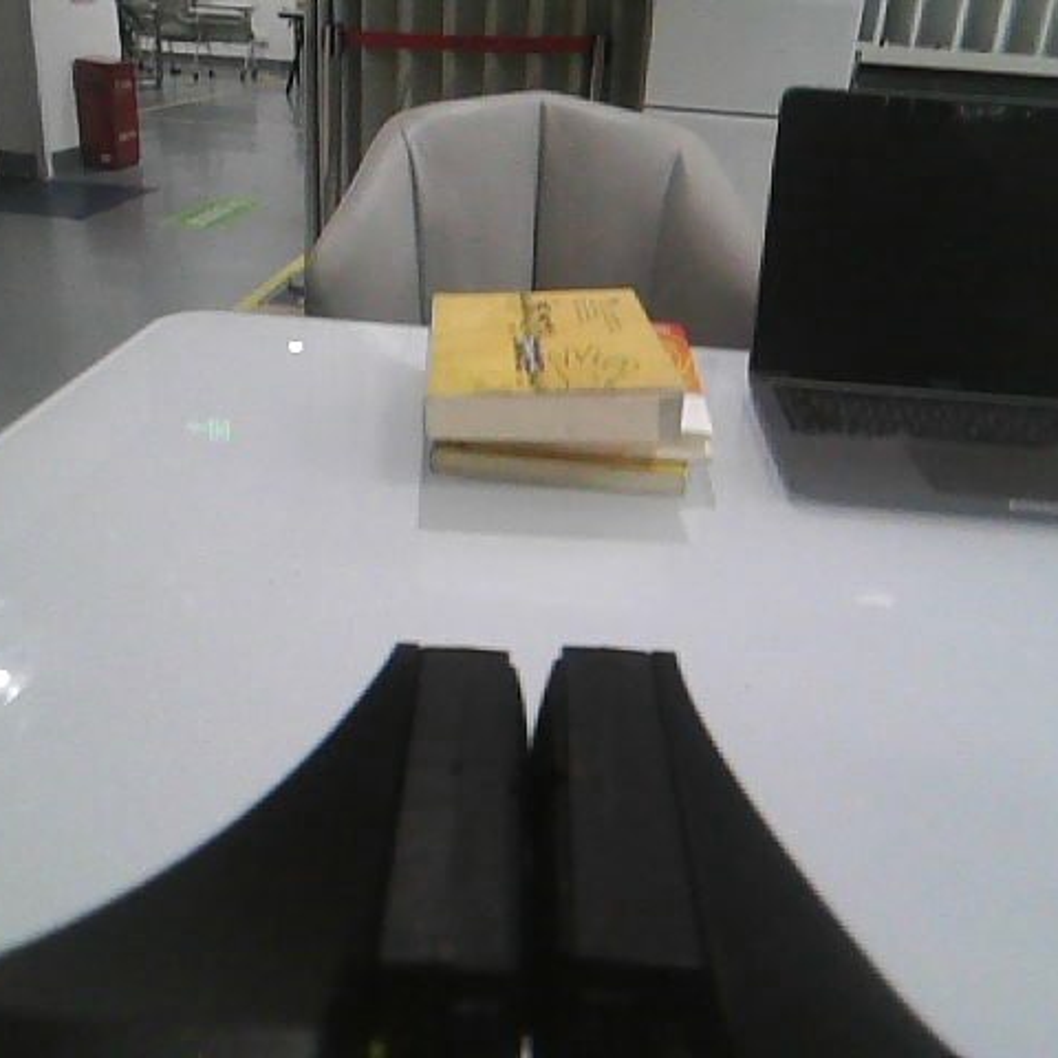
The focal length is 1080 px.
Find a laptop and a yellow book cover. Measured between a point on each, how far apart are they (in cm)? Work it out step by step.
Laptop: at (970, 254), depth ≈ 79.0 cm
Yellow book cover: at (545, 364), depth ≈ 64.5 cm
Gap across the image ≈ 32.4 cm
Depth gap = 79.0 − 64.5 = 14.5 cm
Total distance = √(gap across the image² + depth gap²) = √(32.4² + 14.5²) = 35.5 cm
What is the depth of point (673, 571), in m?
0.55
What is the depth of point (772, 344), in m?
0.81
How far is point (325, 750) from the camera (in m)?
0.09
